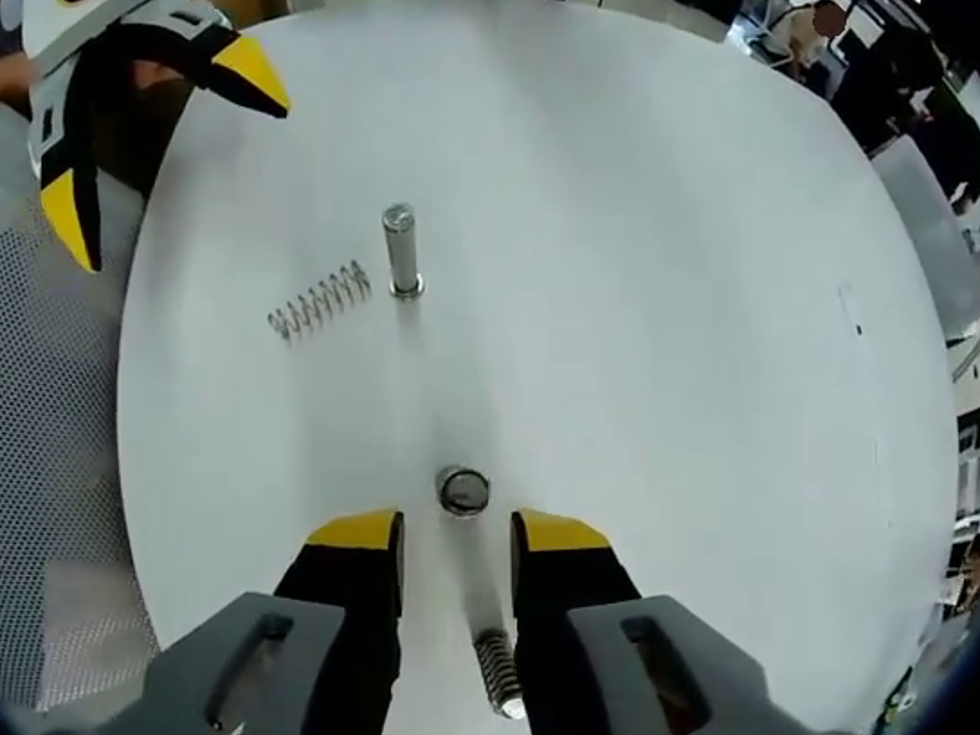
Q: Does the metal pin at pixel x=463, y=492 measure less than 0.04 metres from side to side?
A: yes
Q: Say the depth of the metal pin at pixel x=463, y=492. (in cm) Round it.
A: approximately 16 centimetres
